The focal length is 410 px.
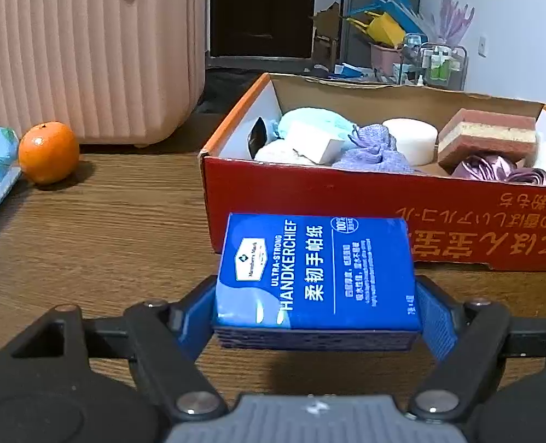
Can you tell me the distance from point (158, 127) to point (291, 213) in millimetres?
213

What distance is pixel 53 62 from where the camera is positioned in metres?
0.355

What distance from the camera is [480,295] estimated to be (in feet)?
0.771

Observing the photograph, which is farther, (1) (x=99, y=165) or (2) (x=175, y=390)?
(1) (x=99, y=165)

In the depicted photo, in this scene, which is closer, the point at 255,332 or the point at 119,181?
the point at 255,332

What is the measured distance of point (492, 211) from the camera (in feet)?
0.737

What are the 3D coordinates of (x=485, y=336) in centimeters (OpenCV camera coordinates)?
(4.6, 2.7, 8.0)

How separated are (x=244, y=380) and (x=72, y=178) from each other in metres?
0.279

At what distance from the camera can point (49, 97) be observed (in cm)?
37.6

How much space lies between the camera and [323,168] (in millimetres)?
227

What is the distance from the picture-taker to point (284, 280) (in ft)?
0.450

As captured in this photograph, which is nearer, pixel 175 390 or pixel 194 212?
pixel 175 390

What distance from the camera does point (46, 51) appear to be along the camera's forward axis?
0.348 meters

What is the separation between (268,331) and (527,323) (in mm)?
76

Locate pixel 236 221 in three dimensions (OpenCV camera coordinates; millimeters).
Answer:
(-14, 0, 155)

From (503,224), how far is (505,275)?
0.043m

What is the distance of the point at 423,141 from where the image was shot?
0.382 metres

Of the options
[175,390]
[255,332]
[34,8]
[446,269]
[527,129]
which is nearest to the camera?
[175,390]

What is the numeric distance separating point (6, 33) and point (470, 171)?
47.9cm

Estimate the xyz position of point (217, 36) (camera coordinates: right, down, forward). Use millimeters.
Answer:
(-685, -2115, 4377)

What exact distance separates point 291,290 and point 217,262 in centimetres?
14.2

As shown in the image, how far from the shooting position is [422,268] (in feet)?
0.846

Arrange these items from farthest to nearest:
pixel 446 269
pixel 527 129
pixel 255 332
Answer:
pixel 527 129 > pixel 446 269 > pixel 255 332
